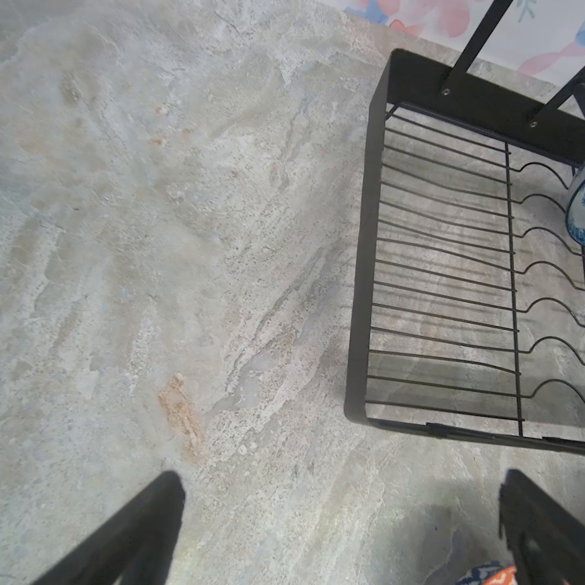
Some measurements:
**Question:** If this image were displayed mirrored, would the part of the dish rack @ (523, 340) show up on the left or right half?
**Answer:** left

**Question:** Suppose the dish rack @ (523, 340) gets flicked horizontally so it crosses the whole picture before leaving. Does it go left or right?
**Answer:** left

